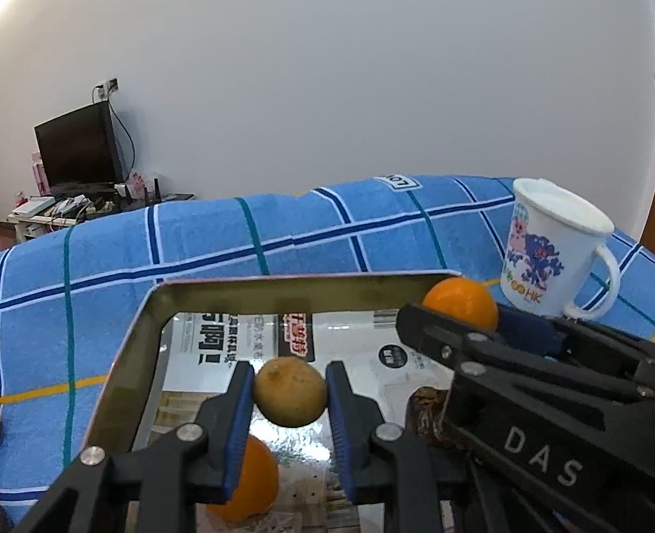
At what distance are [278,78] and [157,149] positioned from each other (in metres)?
0.701

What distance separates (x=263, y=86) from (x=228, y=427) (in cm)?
127.3

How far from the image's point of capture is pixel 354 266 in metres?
0.256

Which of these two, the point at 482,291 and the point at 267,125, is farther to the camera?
the point at 267,125

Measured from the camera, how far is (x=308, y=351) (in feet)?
0.651

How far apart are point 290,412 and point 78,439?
139 millimetres

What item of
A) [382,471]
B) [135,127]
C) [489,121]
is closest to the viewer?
[382,471]

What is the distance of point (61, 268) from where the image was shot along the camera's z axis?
7.58 inches

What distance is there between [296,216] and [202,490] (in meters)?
0.223

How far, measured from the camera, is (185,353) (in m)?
0.186

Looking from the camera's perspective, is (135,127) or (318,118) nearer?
(318,118)

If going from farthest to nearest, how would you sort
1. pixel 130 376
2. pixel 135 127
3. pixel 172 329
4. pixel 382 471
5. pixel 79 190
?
pixel 79 190, pixel 135 127, pixel 172 329, pixel 130 376, pixel 382 471

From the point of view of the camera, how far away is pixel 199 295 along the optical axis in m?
0.190

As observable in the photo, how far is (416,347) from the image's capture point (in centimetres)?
13.0

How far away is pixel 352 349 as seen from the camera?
7.92 inches

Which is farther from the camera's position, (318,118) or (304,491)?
(318,118)

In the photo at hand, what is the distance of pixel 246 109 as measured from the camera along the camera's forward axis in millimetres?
1157

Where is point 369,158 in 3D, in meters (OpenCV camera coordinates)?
(0.160, -0.398, 1.148)

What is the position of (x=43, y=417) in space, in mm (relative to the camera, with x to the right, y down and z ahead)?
(-177, 93, 128)

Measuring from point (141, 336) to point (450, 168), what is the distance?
3.763ft

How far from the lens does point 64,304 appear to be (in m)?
0.183

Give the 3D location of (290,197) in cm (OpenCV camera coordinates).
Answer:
(-3.1, -6.0, 27.7)

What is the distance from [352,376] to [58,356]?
0.670 ft
